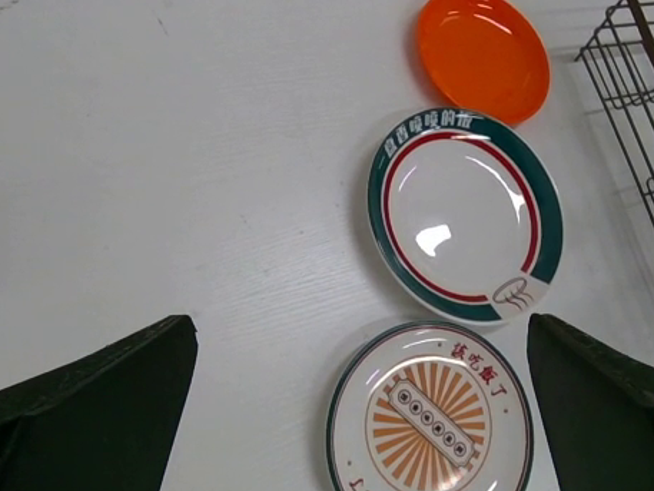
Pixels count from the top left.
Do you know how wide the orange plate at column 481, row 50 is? 5.9 in
